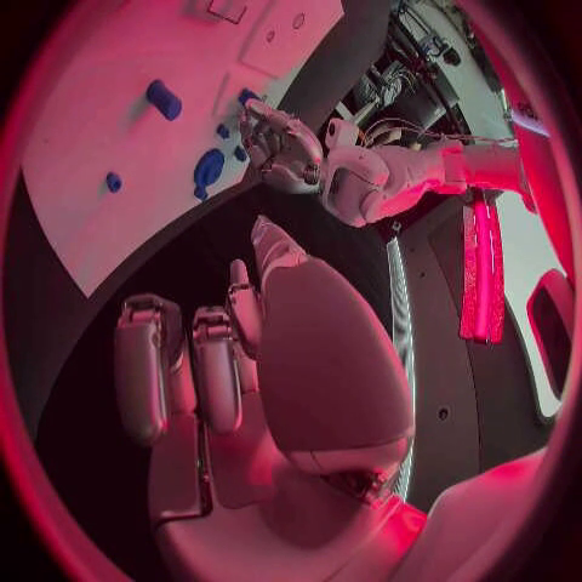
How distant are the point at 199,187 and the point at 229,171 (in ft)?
0.307

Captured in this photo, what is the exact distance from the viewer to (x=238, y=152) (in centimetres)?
26.4

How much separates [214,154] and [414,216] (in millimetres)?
3342

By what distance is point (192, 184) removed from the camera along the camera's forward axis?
0.229 m

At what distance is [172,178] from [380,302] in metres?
1.962

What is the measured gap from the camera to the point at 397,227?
99.68 inches

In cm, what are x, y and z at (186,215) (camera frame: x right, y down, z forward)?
(-20.2, -12.1, 27.8)

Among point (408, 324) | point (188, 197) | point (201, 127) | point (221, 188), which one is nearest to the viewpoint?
point (201, 127)

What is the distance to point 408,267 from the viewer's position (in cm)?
199.1

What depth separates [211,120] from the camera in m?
0.161

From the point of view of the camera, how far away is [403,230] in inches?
98.69

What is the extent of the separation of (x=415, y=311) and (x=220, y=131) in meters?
2.102

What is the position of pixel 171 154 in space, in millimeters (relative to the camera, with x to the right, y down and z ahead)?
(-143, -135, 145)

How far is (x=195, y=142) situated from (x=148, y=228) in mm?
128

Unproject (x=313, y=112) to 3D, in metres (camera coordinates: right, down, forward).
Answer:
(0.085, -0.450, 0.392)

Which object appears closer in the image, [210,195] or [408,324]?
[210,195]

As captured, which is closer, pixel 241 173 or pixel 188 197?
pixel 188 197

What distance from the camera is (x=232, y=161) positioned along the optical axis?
0.288m

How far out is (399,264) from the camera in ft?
7.142

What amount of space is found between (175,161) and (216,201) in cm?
20.9

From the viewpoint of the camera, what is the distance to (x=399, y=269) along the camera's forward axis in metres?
2.122

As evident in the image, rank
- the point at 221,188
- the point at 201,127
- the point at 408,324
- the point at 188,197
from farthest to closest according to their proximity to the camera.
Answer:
the point at 408,324, the point at 221,188, the point at 188,197, the point at 201,127

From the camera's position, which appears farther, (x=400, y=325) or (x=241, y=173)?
(x=400, y=325)
